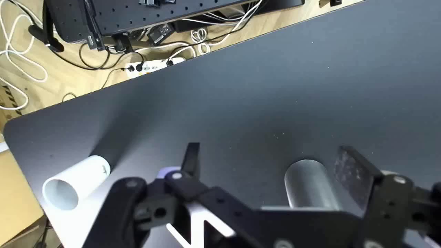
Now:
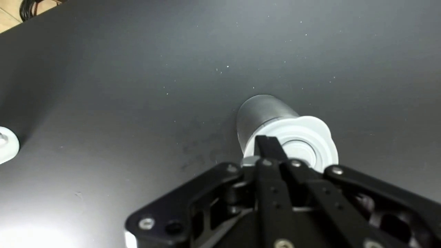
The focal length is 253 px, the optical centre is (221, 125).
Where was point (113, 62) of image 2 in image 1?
[191, 119]
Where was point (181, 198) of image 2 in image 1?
on the gripper
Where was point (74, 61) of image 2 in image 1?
[161, 115]
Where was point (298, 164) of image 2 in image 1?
on the gripper
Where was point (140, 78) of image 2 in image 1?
[211, 133]
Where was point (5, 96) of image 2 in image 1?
[104, 133]
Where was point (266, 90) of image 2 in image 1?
[312, 156]
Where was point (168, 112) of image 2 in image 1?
[230, 161]
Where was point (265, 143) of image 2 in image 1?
on the gripper
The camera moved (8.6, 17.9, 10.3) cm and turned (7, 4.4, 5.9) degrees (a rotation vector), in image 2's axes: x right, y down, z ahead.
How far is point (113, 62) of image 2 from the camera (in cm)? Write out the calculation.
In image 1: (191, 119)
Lens distortion: small
With the camera's turn undone = (191, 119) rotated by (-7, -4.4, -5.9) degrees = (172, 154)
Shift in y = 154 - 62 = 92 px
Pixels from centre = 154 - 125 = 29 px
Depth = (focal length * move down - pixels from centre * move ahead) / shift = (253 * 17.9 - 29 * 10.3) / 92 = (4528.7 - 298.7) / 92 = 4230 / 92 = 46.0 cm
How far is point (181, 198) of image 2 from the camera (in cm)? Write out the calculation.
In image 1: it moves with the camera, so can't triangulate
Depth ~ 9.9 cm
